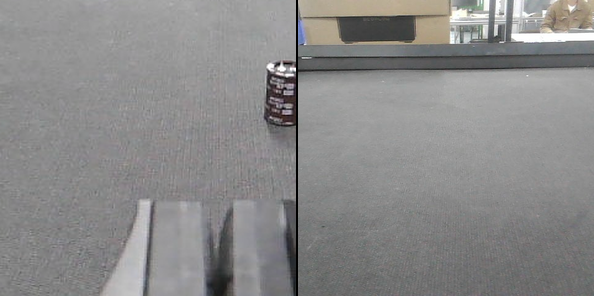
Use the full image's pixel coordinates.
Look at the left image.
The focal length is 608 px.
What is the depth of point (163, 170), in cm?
39.3
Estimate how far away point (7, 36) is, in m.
0.58
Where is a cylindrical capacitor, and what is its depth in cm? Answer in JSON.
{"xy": [284, 93], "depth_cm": 44.4}
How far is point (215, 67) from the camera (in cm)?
54.1
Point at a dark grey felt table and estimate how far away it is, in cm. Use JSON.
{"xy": [9, 75], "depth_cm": 50.4}
